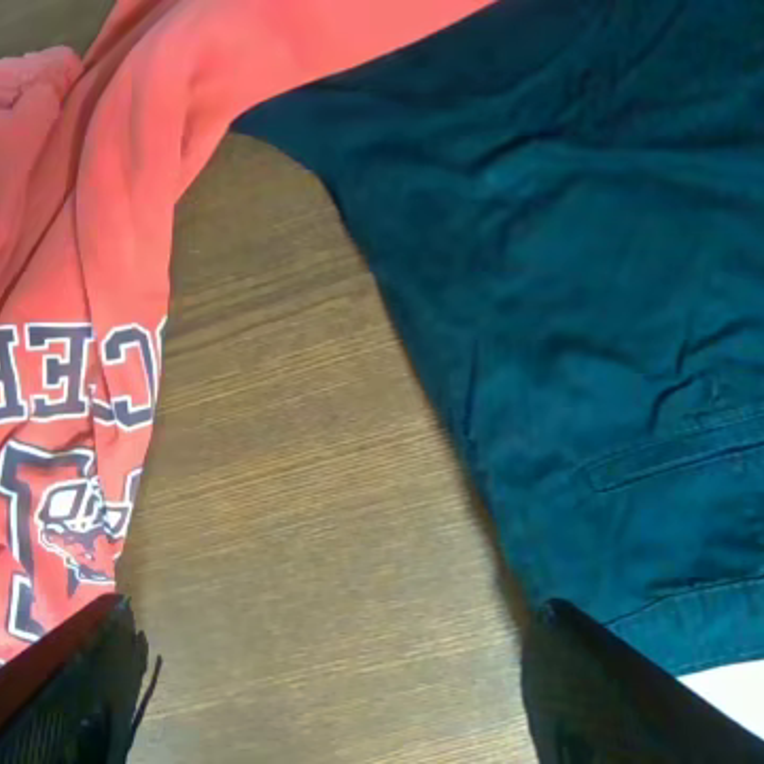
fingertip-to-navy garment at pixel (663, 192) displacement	Right by 150 mm; up by 19 mm; forward by 249 mm.
